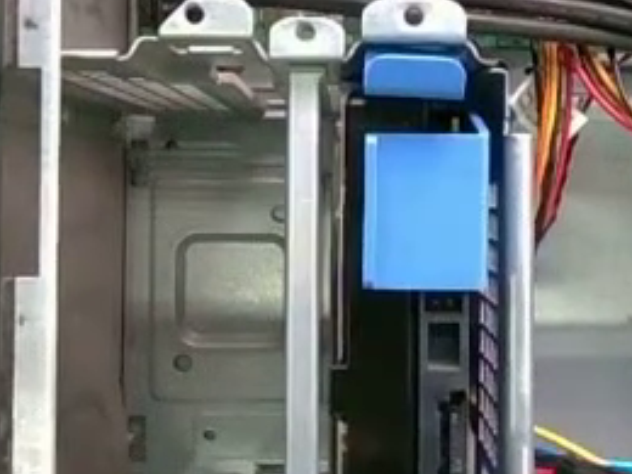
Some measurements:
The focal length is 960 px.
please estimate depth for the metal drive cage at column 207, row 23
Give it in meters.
0.158 m
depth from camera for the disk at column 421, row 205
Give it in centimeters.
15.8 cm
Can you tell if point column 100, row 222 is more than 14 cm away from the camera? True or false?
True
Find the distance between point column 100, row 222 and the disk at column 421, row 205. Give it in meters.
0.145 m
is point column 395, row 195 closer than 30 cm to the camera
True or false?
True
